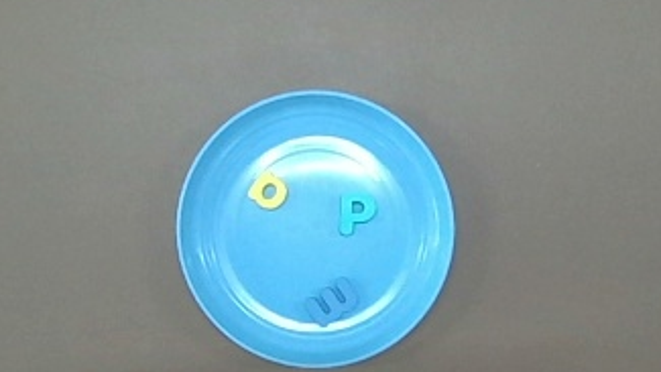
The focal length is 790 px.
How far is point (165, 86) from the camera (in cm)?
57.3
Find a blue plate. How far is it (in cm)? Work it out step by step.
Position in the image: (403, 281)
Edges: (175, 230), (454, 230)
Size in the image = 454 - 175 = 279 px
True size ≈ 19.8 cm
Depth = focal length · true size / size in the image = 790 · 19.8 / 279 = 56.1 cm
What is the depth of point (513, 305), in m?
0.592
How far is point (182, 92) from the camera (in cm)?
57.4
